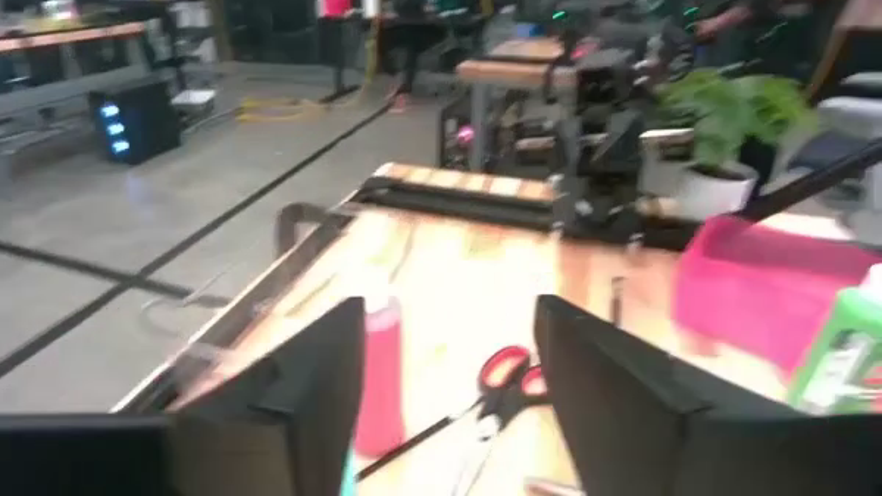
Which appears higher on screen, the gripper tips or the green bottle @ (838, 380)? the gripper tips
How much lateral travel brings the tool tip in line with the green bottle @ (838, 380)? right 0.315m
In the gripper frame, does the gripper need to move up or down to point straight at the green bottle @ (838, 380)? down
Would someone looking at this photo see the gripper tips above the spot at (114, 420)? yes
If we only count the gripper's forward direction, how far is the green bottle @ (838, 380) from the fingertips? 0.207m
